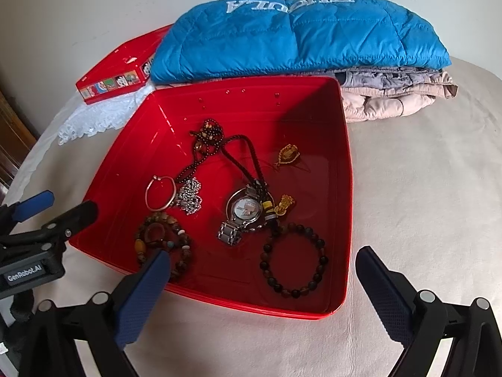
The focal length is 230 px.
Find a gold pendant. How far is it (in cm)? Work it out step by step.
Location: (288, 155)
Endpoints: (276, 164), (297, 148)
Size in the image = √((297 − 276)² + (164 − 148)²) = 26 px
Physical size ≈ 2.9 cm
Distance = focal length × physical size / size in the image = 230 × 2.9 / 26 = 25.7 cm
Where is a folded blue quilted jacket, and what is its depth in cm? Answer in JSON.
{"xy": [293, 33], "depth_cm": 26.3}
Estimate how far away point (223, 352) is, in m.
0.154
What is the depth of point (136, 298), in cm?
7.0
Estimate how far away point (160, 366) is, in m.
0.146
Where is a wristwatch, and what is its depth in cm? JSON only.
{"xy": [244, 215], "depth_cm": 21.9}
